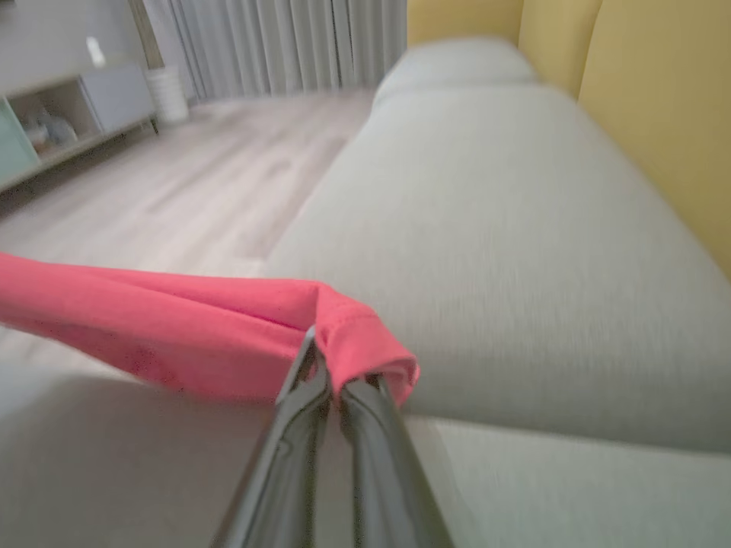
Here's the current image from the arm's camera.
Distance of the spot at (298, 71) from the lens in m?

3.21m

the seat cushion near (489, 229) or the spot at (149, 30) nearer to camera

The seat cushion near (489, 229)

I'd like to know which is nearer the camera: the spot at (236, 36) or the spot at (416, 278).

The spot at (416, 278)

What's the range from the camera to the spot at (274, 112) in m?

2.80m

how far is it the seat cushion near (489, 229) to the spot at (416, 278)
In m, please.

0.13m

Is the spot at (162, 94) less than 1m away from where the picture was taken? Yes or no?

No

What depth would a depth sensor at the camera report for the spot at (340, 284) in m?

0.43m

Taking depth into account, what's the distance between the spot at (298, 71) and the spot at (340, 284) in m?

3.31m

